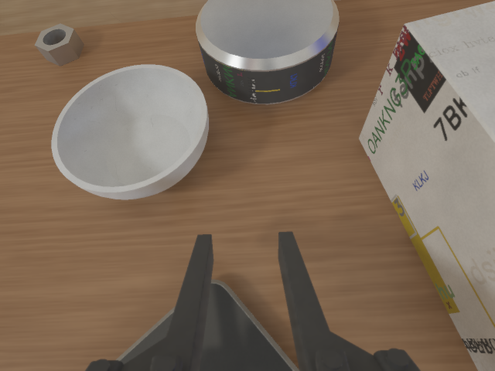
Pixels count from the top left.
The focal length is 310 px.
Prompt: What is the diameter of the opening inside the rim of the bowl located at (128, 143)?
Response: 75 millimetres

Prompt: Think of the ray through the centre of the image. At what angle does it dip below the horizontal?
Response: 63°

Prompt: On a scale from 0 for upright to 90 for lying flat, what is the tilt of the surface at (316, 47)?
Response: 44°

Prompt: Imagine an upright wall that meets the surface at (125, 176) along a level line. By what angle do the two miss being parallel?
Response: 90°

